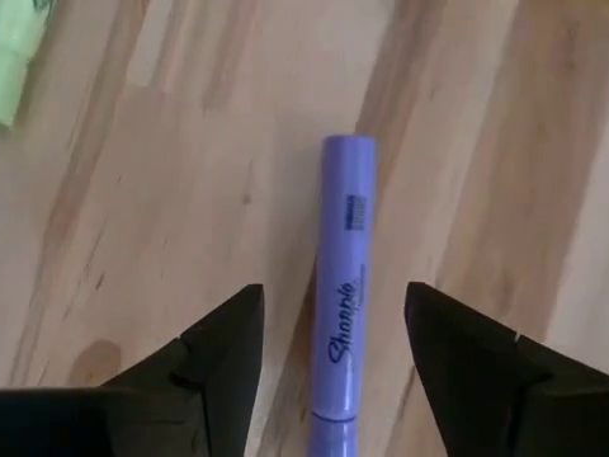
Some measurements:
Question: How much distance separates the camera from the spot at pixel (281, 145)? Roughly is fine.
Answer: About 6 inches from the camera.

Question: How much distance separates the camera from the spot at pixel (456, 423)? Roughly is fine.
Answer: About 3 inches from the camera.

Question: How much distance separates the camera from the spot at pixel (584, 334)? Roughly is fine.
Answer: About 6 inches from the camera.

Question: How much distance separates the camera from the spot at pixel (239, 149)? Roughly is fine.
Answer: About 6 inches from the camera.

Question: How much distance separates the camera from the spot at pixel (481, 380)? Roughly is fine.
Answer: About 3 inches from the camera.

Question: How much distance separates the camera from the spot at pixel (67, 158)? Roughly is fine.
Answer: About 6 inches from the camera.

